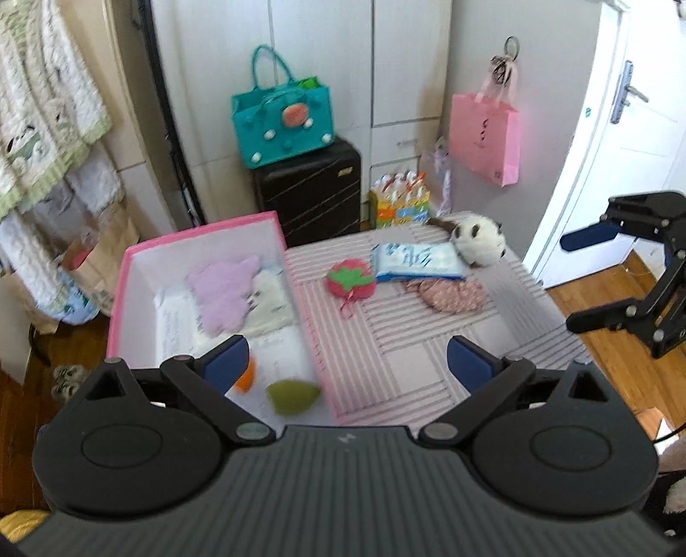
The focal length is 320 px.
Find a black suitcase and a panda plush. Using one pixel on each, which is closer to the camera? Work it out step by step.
Black suitcase: at (313, 190), depth ≈ 96.1 cm
Panda plush: at (477, 238), depth ≈ 41.5 cm
Comparison: 41.5 < 96.1
Closer: panda plush
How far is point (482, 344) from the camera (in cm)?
36.3
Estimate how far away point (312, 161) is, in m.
0.91
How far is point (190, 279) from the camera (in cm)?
38.2
